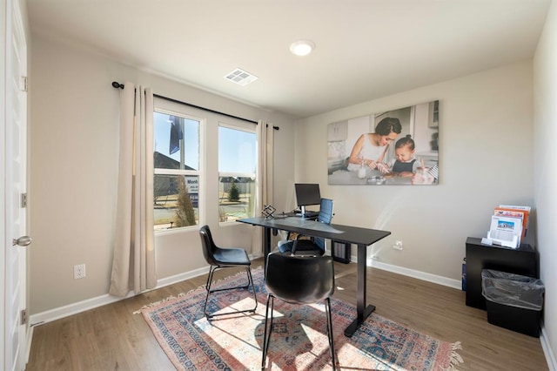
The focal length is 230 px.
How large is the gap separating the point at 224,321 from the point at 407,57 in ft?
10.5

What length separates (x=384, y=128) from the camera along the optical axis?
11.5 feet

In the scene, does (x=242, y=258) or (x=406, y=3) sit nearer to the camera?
(x=406, y=3)

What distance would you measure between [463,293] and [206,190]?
3.47 meters

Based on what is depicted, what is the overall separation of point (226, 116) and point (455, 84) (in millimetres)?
3092

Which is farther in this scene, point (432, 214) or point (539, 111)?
point (432, 214)

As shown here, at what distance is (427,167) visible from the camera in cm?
311

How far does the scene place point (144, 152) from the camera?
265 cm

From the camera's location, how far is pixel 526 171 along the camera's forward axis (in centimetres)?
249

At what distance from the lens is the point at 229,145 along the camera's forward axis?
12.2ft

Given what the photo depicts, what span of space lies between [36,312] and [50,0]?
8.52 feet

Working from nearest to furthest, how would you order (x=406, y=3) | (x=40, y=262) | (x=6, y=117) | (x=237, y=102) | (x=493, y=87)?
(x=6, y=117), (x=406, y=3), (x=40, y=262), (x=493, y=87), (x=237, y=102)

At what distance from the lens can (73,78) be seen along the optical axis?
231 centimetres

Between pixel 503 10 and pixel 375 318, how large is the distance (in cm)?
277

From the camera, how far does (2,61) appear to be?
1.10 meters

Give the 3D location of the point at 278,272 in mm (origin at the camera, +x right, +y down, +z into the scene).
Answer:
(-3, 607, 1635)

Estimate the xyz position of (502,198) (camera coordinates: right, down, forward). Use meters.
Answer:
(2.52, 0.15, 2.62)

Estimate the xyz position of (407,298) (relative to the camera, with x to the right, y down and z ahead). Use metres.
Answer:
(1.46, 1.27, 2.64)

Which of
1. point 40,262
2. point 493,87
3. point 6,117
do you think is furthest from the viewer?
point 493,87

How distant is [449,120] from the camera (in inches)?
117

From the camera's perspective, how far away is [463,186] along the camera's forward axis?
113 inches

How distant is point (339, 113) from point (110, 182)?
3504 millimetres

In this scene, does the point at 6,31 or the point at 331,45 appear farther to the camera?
the point at 331,45
